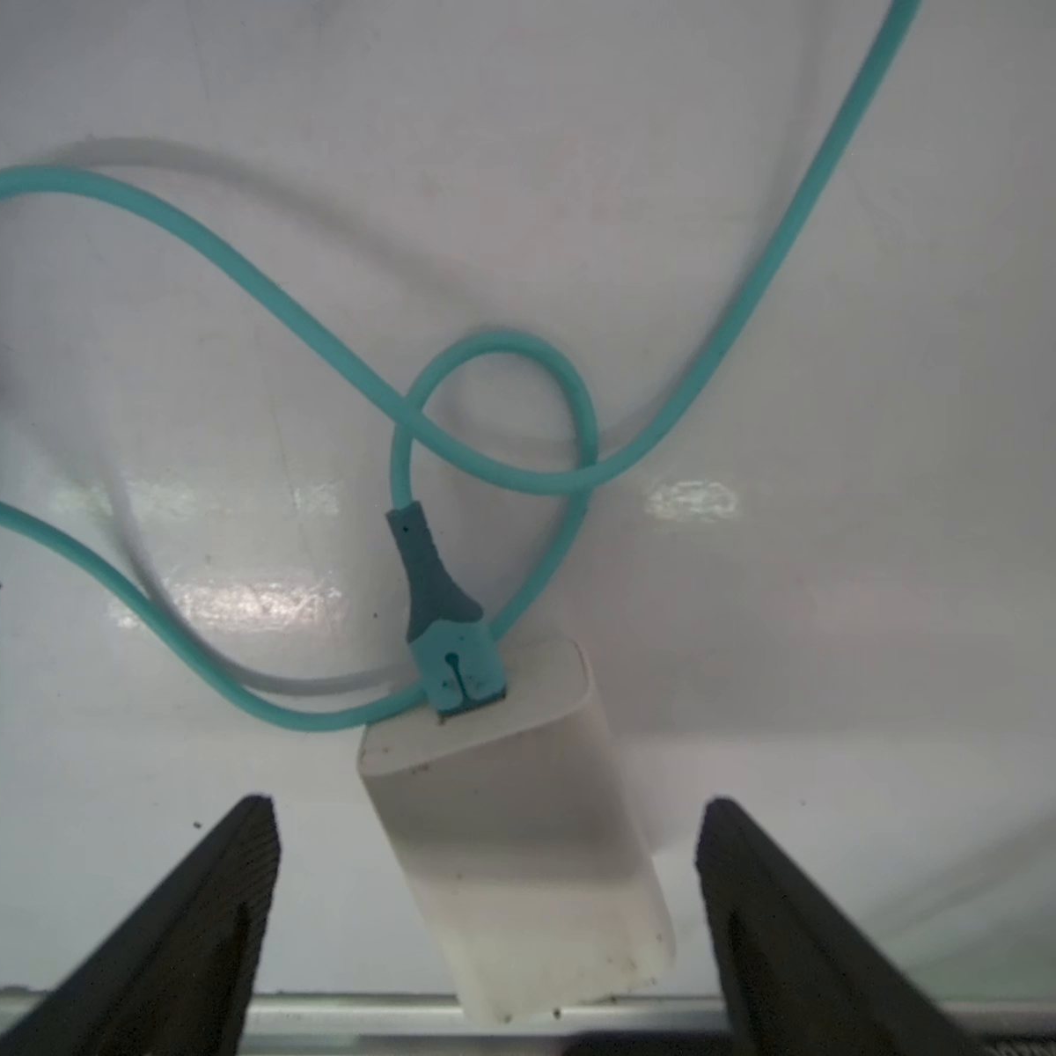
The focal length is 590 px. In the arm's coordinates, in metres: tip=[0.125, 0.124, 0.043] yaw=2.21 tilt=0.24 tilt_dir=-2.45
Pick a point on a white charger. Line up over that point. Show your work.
White charger: pixel (513, 851)
Going straight down, the gripper lands at: (492, 805)
Offset right in the image ≈ 0.003 m
Offset up in the image ≈ -0.009 m
Image right, in the arm's axes = (cos(yaw), sin(yaw)) = (cos(2.21), sin(2.21)) = (-0.597, 0.803)
Image up, in the arm's axes = (-sin(yaw), cos(yaw)) = (-0.803, -0.597)
Move = offset right × image right + offset up × image up = 0.003 × (-0.597, 0.803) + (-0.009) × (-0.803, -0.597) = (0.005, 0.008) m
New position = tip + move = (0.125, 0.124) + (0.005, 0.008) = (0.130, 0.132) m
Length of the move = √(0.005² + 0.008²) = 0.009 m
Already lined up (within 0.02 m)? 0.009 < 0.02, so yes
